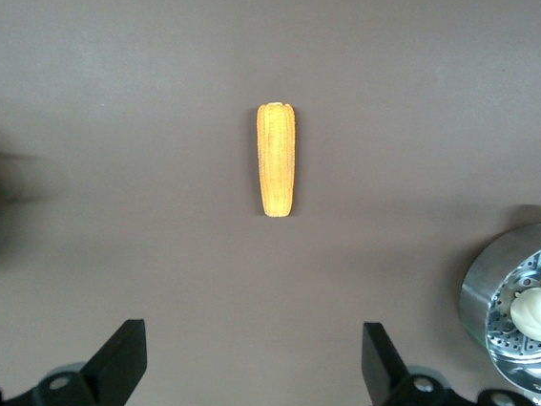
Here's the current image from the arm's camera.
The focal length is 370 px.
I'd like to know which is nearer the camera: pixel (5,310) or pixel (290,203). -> pixel (290,203)
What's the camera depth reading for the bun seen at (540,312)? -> 21.1 inches
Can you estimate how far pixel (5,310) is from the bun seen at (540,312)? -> 32.4 inches
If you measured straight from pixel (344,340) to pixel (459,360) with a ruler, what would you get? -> 7.7 inches
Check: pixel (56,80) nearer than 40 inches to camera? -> yes
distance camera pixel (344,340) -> 23.4 inches
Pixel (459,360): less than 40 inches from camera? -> yes
